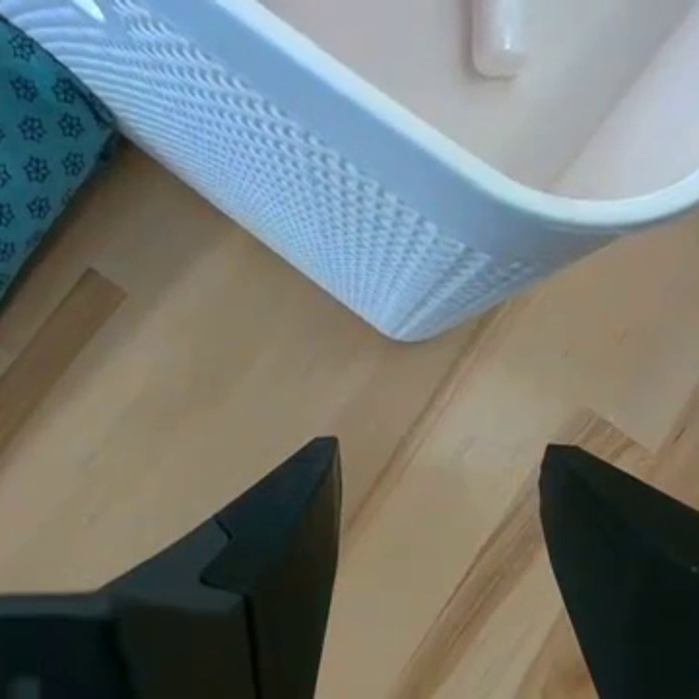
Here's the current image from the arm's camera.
The Euclidean distance from the gripper fingertips to the small white bottle at <501, 49> is 267mm.
